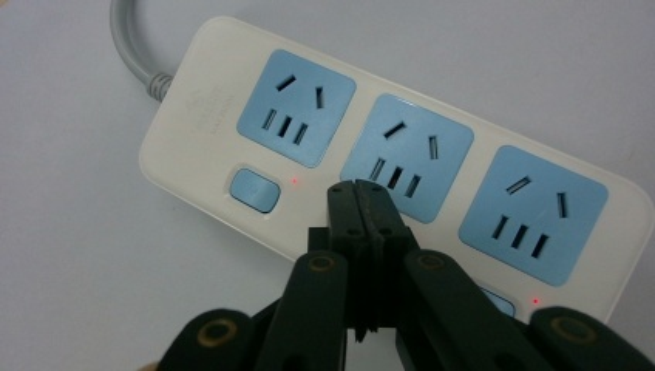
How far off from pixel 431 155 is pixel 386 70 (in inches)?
2.16

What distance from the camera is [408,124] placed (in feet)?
0.361

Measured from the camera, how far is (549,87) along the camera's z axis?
0.133 metres

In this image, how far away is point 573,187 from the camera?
100 mm

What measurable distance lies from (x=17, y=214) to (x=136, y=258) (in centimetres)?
7.2

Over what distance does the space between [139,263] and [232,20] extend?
0.114 meters

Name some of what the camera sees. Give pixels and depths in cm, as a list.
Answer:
- white power strip [209,116]: 12.3 cm
- blue switch [255,190]: 11.7 cm

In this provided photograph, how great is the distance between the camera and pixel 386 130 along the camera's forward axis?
0.365ft

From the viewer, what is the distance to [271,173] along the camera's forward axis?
117 mm

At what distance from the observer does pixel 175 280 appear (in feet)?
0.493

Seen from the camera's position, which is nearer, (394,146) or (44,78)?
(394,146)

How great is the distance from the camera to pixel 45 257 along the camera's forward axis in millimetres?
162

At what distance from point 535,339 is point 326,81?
0.307 ft

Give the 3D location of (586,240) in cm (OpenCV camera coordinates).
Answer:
(7.8, 1.7, 9.9)

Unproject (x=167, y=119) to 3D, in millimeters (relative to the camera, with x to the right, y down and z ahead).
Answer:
(-60, -25, 126)

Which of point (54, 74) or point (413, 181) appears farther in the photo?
point (54, 74)

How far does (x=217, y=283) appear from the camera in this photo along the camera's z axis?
14.7cm

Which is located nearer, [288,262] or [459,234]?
[459,234]
